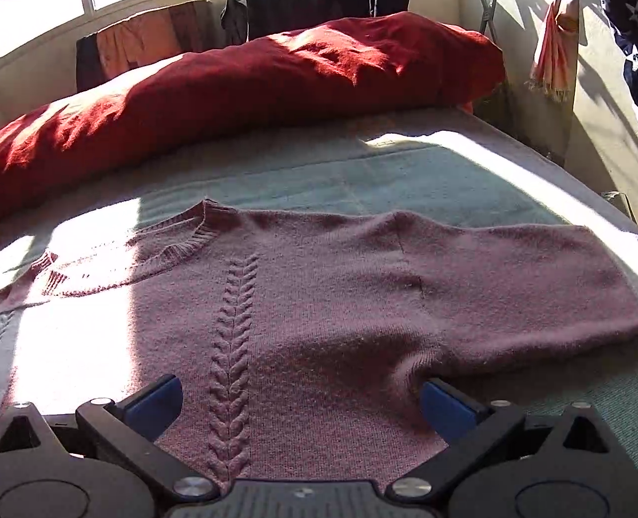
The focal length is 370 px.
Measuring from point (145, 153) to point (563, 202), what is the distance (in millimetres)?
575

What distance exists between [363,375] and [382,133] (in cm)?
41.4

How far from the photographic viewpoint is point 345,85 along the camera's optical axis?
1.783 feet

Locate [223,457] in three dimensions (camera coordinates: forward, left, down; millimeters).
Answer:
(148, 44, 91)

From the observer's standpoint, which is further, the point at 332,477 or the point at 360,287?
the point at 360,287

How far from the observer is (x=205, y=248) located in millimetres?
293

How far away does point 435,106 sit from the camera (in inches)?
24.40

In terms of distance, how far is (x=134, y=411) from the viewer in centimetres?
9.2

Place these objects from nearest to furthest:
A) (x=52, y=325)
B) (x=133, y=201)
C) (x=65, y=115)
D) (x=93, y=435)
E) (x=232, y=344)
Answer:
(x=93, y=435), (x=232, y=344), (x=52, y=325), (x=133, y=201), (x=65, y=115)

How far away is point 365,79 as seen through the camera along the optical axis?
0.55 meters

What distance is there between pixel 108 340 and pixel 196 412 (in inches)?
3.76

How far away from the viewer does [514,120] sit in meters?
1.76

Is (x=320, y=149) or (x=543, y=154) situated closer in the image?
(x=320, y=149)

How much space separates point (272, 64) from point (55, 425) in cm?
58.9

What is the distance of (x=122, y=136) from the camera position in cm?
49.7

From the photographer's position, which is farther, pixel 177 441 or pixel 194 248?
pixel 194 248

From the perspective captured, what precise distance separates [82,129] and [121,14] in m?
1.92

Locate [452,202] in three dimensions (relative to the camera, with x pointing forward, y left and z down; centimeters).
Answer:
(33.4, -12.6, -5.5)

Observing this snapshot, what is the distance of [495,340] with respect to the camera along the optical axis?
7.19 inches

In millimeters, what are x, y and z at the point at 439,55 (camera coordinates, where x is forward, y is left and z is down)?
(568, -216, -367)

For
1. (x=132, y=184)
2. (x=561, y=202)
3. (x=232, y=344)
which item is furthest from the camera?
(x=132, y=184)

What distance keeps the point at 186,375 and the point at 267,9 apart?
1.33 m

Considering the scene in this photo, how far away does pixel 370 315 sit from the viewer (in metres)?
0.21
